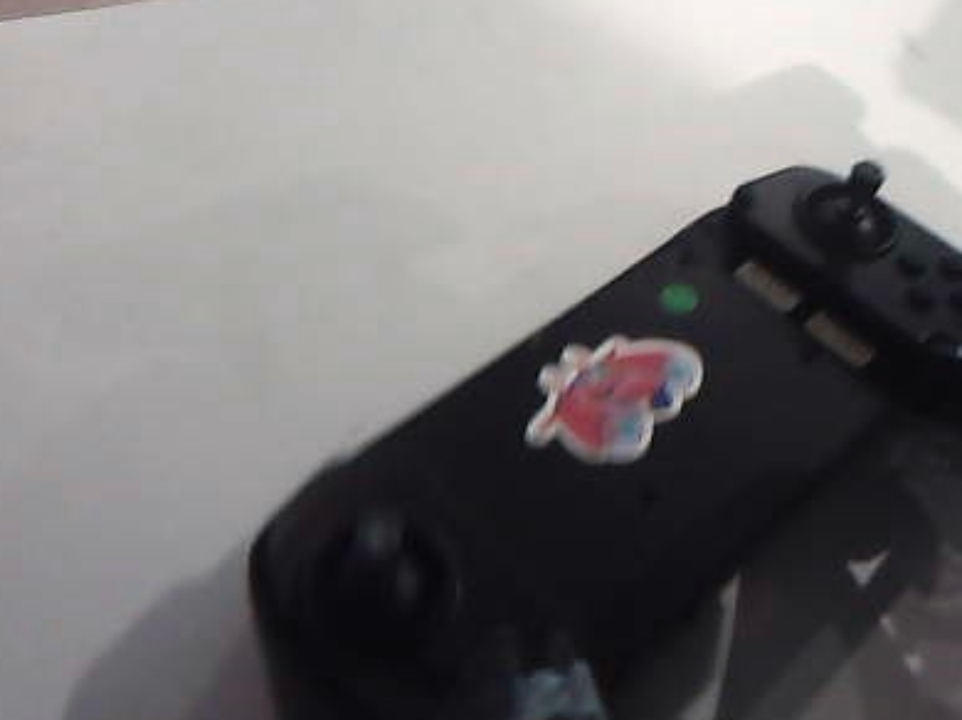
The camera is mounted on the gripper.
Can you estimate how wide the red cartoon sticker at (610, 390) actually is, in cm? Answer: 3.7
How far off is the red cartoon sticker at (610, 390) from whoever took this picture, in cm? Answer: 28.7
